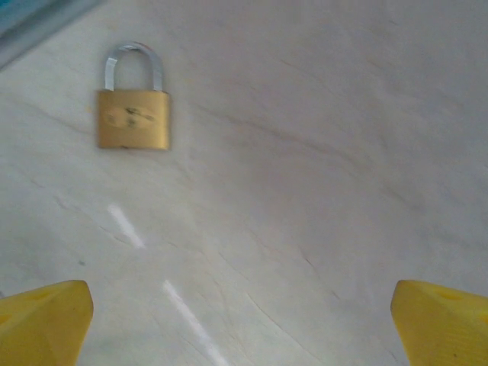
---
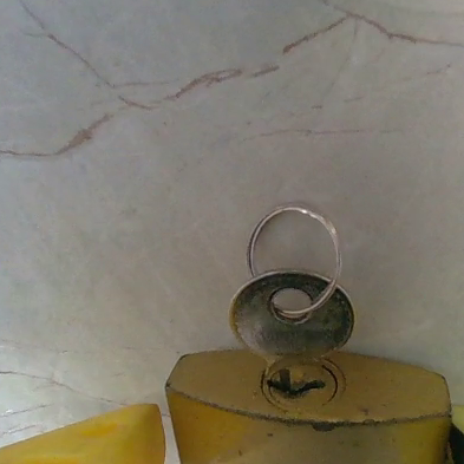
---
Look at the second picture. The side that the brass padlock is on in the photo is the right.
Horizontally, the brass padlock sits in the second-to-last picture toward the left.
